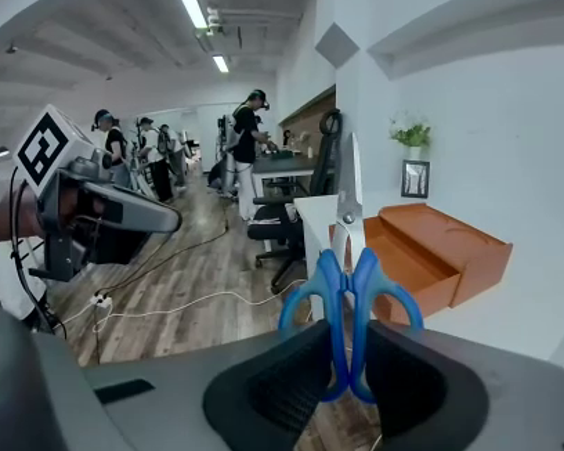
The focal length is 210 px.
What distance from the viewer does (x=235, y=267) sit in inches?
90.10

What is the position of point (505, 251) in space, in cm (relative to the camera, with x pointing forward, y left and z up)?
(27.3, -45.2, -6.2)

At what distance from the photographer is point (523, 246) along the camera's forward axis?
1.360 feet

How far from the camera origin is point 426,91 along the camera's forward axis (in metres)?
0.806

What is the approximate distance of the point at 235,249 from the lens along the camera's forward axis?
8.637ft

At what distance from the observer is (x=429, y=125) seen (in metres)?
0.743

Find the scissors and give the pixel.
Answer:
(347,300)

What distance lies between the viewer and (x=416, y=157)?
81.2cm

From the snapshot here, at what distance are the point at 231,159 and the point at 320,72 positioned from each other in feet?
5.292

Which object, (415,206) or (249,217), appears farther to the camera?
(249,217)

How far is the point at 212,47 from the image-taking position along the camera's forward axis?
4106mm

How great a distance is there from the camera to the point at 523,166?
39.3cm

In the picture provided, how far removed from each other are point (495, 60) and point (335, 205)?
0.926 m

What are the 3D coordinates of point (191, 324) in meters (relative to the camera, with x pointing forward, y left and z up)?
(1.629, 0.750, -0.773)

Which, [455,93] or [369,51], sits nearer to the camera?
[455,93]

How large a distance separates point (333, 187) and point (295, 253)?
725 mm

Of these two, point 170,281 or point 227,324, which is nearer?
point 227,324

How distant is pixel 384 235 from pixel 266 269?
5.778ft
